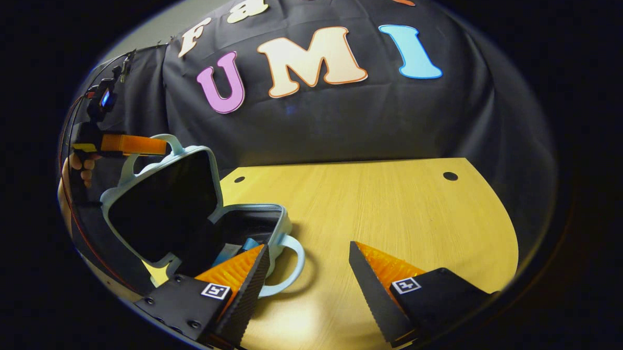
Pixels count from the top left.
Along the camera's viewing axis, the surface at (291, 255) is 13.1 inches out.
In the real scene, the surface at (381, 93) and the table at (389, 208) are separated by 17.2 inches, point to point.
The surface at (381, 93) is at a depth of 19.4 inches.
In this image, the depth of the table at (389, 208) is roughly 16.0 inches.
